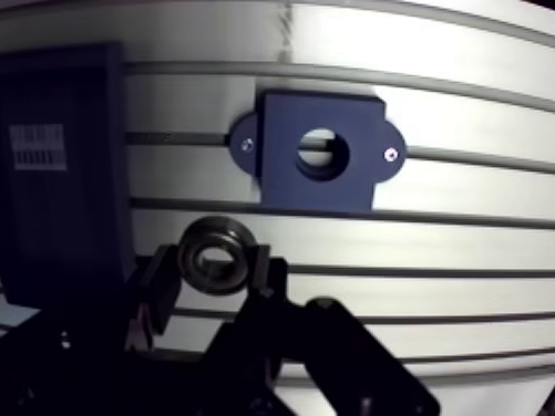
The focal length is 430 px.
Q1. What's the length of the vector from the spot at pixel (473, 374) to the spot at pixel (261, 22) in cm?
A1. around 38.2 centimetres

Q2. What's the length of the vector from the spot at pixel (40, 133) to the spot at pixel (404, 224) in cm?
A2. around 28.3 centimetres

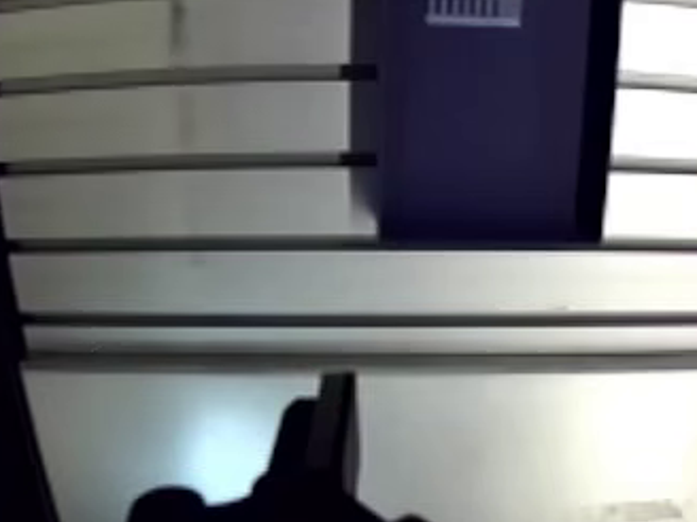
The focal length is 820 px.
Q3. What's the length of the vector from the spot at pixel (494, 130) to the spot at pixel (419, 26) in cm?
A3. around 7.1 centimetres

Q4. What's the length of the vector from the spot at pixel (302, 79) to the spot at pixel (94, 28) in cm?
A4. around 12.3 centimetres

